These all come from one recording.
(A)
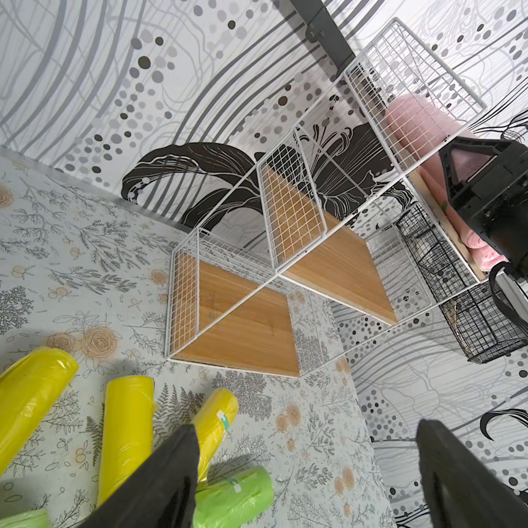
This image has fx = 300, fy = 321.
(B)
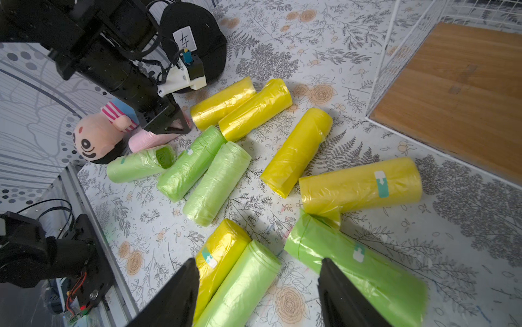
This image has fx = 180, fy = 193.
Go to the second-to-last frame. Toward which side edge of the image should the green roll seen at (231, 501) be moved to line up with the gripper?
right

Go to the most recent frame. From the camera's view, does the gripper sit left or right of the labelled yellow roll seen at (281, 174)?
left

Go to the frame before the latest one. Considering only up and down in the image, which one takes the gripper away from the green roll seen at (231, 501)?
up

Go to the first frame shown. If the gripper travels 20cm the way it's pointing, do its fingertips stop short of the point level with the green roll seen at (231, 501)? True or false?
False

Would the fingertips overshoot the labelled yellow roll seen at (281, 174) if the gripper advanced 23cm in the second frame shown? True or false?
True

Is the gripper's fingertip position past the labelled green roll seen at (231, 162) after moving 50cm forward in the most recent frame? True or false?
True

